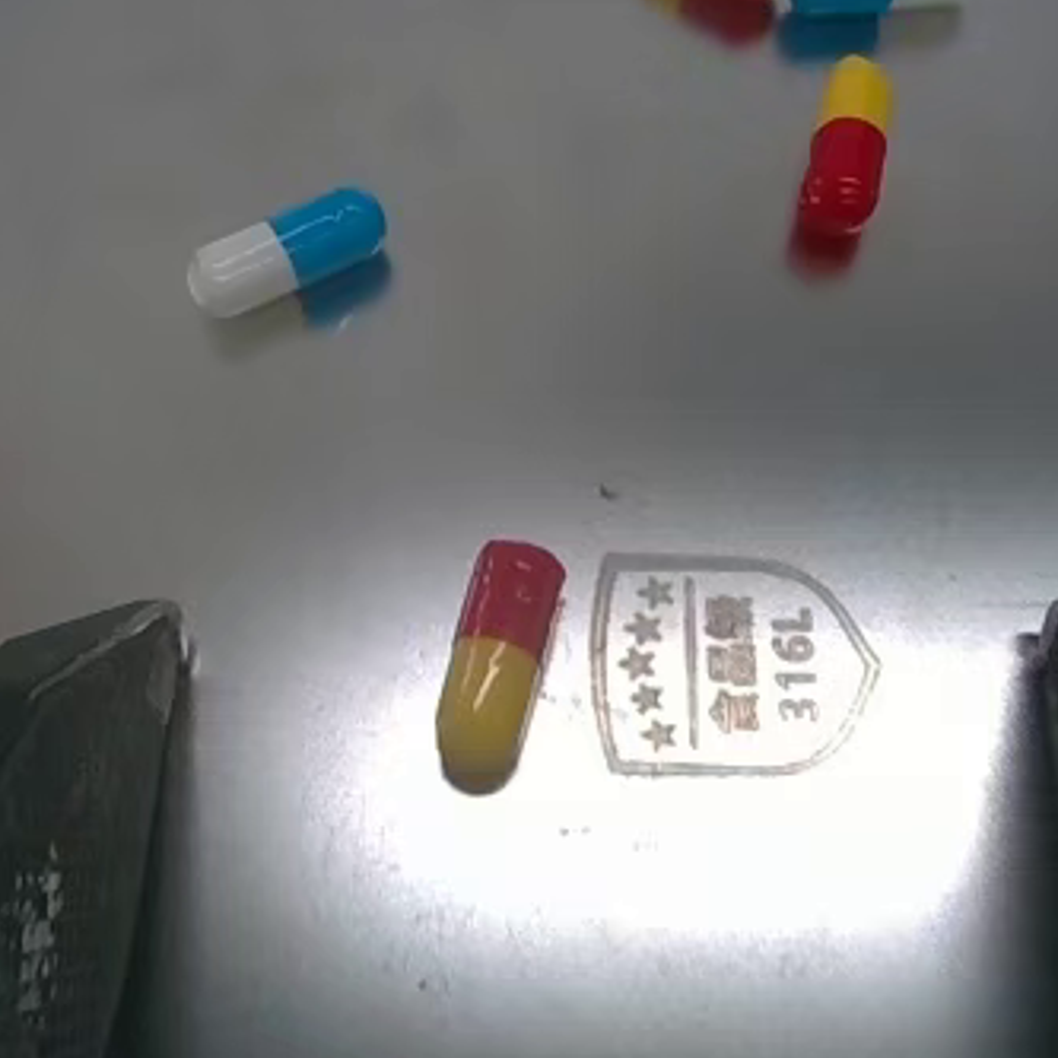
Relative position in the image: is the blue-white capsule @ (325, 236) right or left of the red-yellow capsule @ (516, 583)?
left
Assuming the blue-white capsule @ (325, 236) stays put, should the red-yellow capsule @ (516, 583) be carried down or up in the picture to reach it?
up
